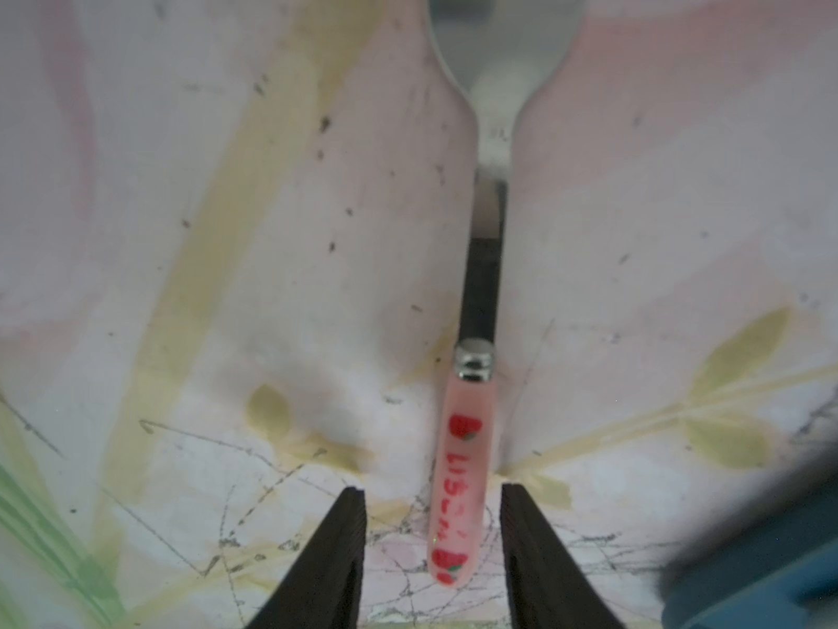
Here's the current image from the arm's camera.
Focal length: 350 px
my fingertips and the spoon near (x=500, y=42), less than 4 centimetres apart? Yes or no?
No.
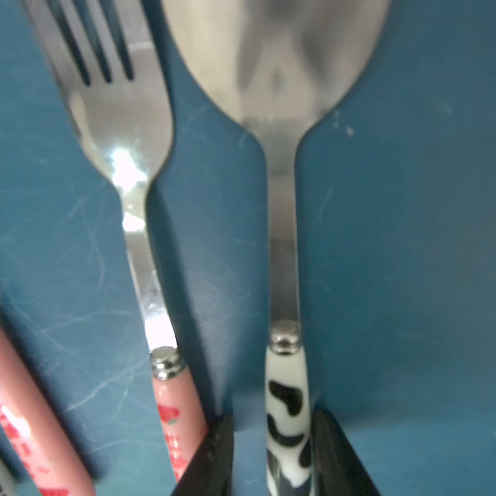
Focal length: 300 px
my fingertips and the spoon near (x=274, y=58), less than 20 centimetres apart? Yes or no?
Yes.
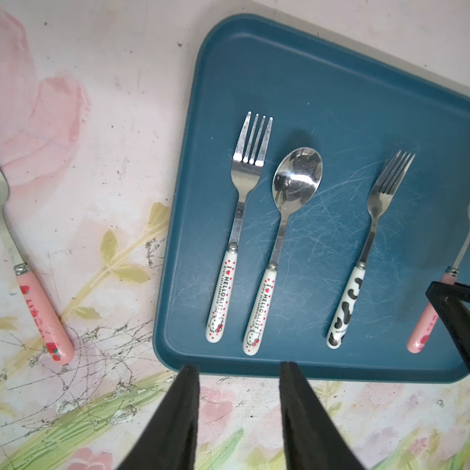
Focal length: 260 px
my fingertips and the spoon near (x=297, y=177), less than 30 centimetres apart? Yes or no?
Yes.
